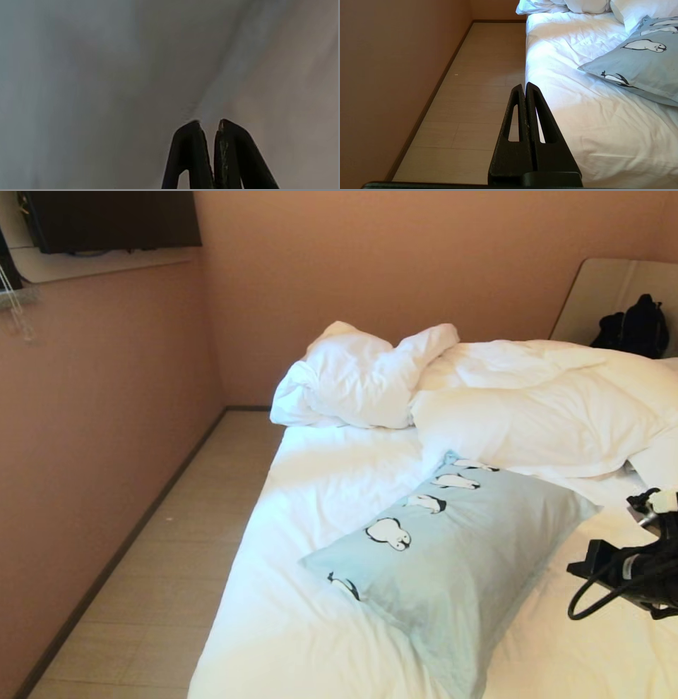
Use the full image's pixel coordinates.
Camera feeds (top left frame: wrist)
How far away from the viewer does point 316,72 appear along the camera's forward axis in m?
0.30

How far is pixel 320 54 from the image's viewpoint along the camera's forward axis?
0.995ft

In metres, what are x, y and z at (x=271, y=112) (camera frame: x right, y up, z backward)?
(0.075, -0.013, -0.314)

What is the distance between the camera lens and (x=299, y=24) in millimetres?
314

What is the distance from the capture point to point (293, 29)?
315 mm

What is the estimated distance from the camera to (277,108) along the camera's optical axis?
0.31 meters

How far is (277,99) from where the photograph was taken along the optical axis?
31.3 cm

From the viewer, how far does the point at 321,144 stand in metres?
0.29

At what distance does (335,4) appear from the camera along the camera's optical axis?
0.30 meters

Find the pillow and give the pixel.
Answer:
(23, 76)
